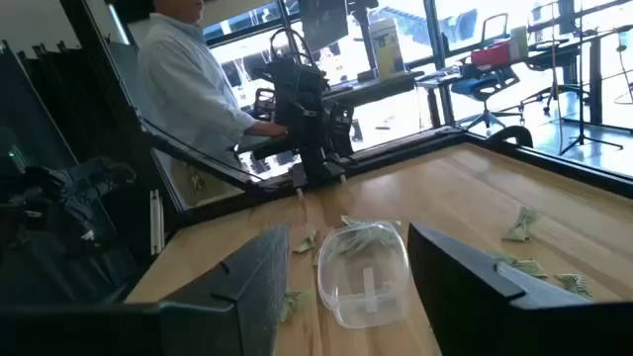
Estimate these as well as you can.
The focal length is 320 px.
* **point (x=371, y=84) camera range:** 1258 mm
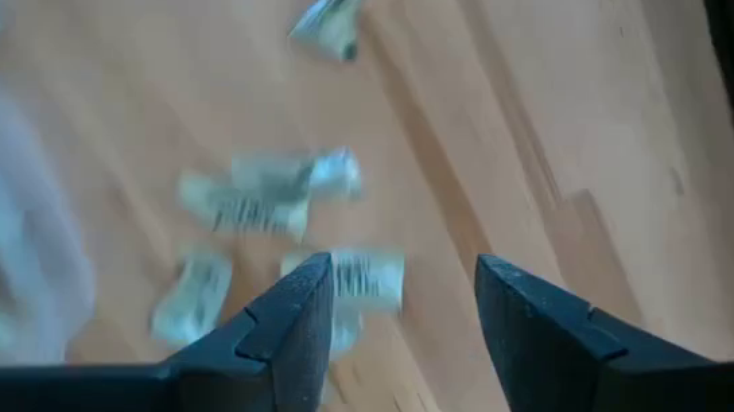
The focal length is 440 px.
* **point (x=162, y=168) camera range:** 205 mm
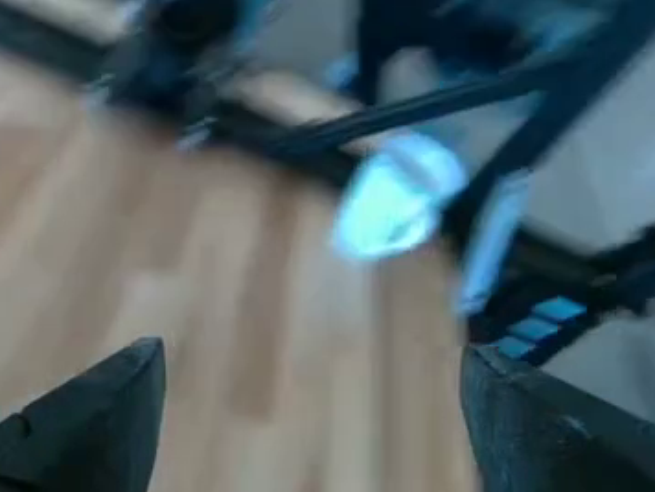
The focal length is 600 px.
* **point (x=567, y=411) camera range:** 82 mm
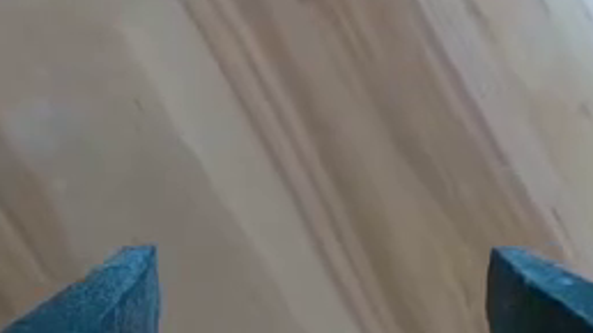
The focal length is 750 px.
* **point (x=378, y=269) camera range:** 194 mm
